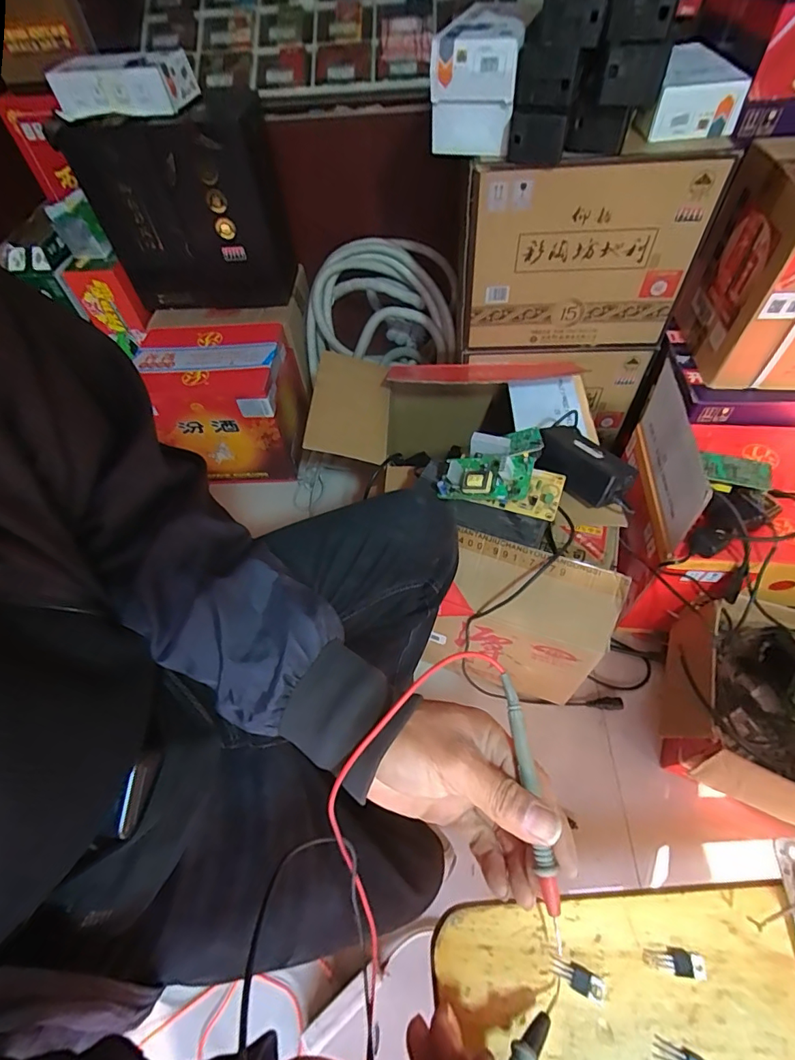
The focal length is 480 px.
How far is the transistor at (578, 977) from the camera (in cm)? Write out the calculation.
Edges: (552, 961), (606, 996)
Physical span ~ 3.4 cm
Span in the image = sqrt((606 - 552)**2 + (996 - 961)**2) = 64 px
Distance from the camera = focal length * physical span / span in the image = 480 * 3.4 / 64 = 25.5 cm
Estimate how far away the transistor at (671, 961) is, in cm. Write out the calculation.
Edges: (643, 950), (706, 973)
Physical span ~ 3.6 cm
Span in the image = sqrt((706 - 643)**2 + (973 - 950)**2) = 67 px
Distance from the camera = focal length * physical span / span in the image = 480 * 3.6 / 67 = 25.8 cm
